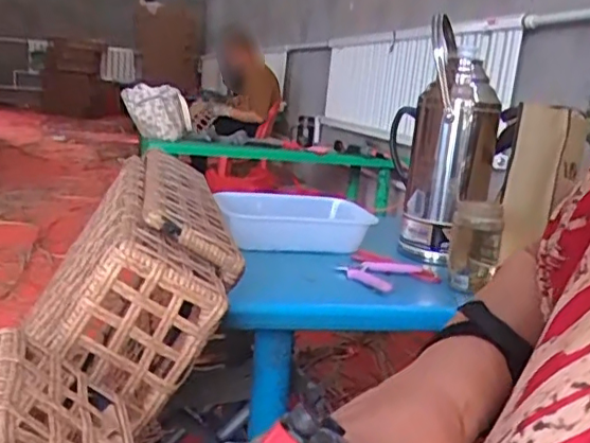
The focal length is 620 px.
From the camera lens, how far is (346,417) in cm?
24.8

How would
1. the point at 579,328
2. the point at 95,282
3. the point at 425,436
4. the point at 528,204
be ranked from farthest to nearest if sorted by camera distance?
the point at 528,204 > the point at 95,282 > the point at 425,436 > the point at 579,328

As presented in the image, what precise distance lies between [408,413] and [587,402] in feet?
0.234

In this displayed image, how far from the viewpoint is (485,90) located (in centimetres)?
113.8

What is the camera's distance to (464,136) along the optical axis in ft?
3.679

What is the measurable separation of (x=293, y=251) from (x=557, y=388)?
0.918 metres

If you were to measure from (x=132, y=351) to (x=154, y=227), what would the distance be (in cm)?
14.9

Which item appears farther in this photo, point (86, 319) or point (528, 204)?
point (528, 204)

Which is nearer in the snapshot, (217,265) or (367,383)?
(217,265)

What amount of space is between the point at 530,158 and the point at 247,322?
544 mm

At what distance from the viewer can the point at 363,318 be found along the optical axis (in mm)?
897

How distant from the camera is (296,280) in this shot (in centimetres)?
100.6

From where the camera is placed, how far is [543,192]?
102.4 centimetres

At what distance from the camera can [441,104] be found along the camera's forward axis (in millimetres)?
1122

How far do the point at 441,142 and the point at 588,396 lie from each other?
96.1cm

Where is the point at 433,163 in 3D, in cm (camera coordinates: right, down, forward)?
(25.9, -10.8, 115.9)

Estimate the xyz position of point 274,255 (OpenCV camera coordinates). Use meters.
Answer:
(-0.036, 0.061, 1.101)

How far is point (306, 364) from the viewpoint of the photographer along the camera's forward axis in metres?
1.757

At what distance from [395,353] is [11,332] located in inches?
58.18

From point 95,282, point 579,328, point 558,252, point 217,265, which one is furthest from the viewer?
point 217,265

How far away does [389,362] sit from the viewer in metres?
1.829

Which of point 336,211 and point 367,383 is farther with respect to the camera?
point 367,383

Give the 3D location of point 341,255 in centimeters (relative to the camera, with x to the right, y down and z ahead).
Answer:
(8.6, 6.3, 114.1)
